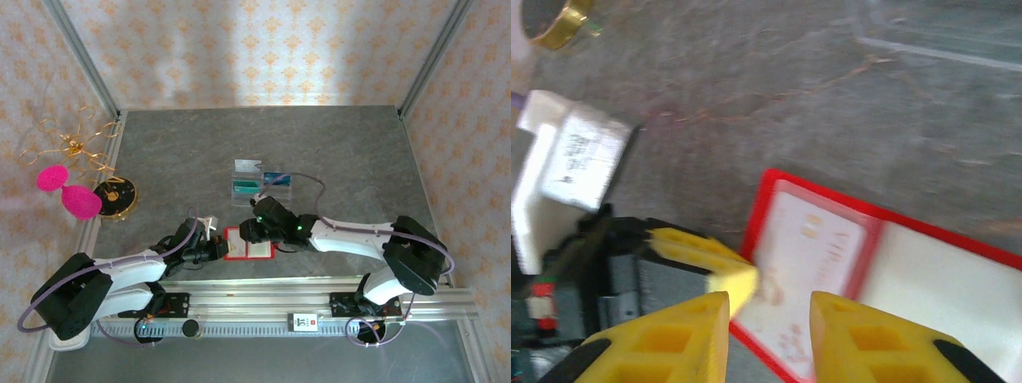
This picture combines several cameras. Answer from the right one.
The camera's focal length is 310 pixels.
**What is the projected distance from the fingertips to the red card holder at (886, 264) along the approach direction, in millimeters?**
About 45 mm along the axis.

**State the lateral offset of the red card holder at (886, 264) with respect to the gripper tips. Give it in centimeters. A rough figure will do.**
From here, 5 cm right.

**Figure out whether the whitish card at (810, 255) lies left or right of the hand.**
Right, judging by the image.

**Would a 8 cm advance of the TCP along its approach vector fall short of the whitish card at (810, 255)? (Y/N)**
N

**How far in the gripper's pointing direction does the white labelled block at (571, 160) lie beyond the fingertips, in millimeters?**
The white labelled block at (571, 160): 46 mm.

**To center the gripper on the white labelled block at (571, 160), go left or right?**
It's left for the white labelled block at (571, 160).

